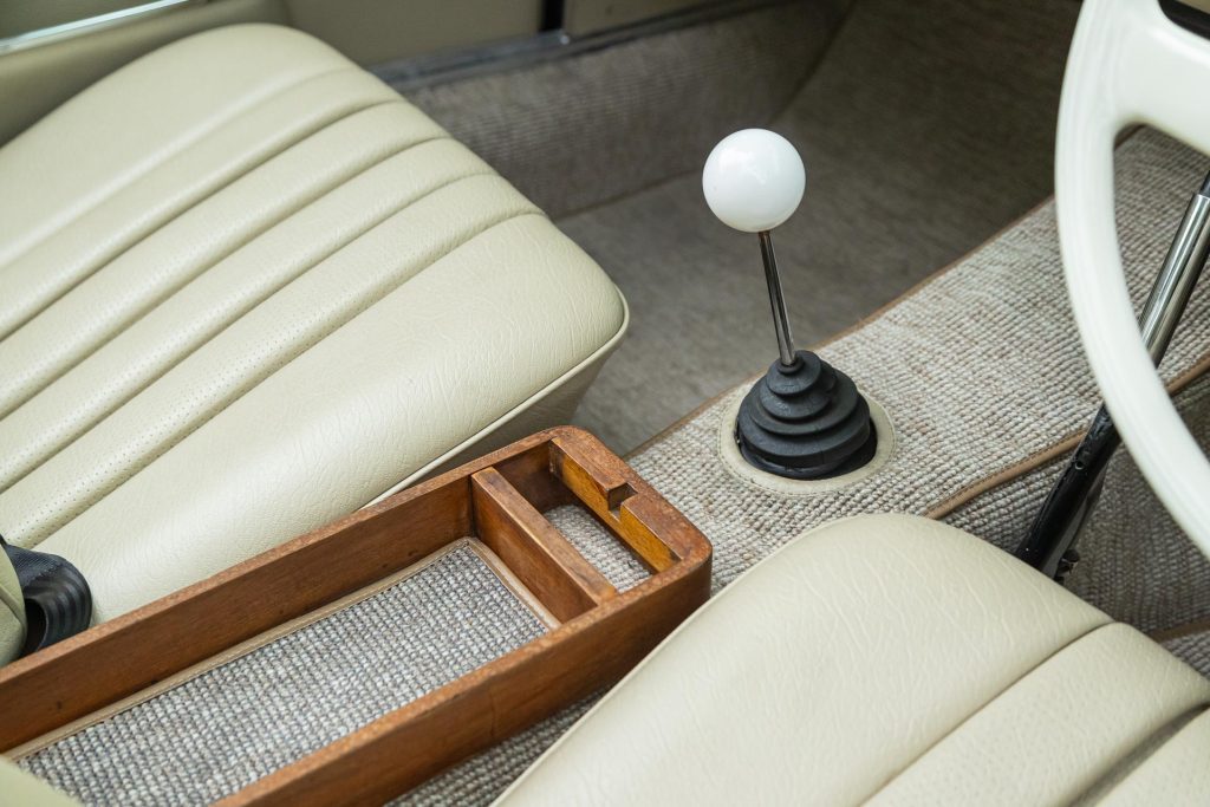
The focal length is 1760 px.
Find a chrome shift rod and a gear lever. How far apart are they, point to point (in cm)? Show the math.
Chrome shift rod: pixel (776, 299), depth: about 90.4 cm
Gear lever: pixel (799, 382), depth: about 94.0 cm
Offset across the image: about 4.5 cm
Depth offset = 94.0 - 90.4 = 3.6 cm
Total distance = sqrt(offset across the image^2 + depth offset^2) = sqrt(4.5^2 + 3.6^2) = 5.8 cm
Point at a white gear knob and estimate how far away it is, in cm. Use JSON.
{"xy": [754, 181], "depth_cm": 81.8}
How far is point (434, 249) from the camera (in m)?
0.970
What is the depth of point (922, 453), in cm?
95.7
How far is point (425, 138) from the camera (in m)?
1.057
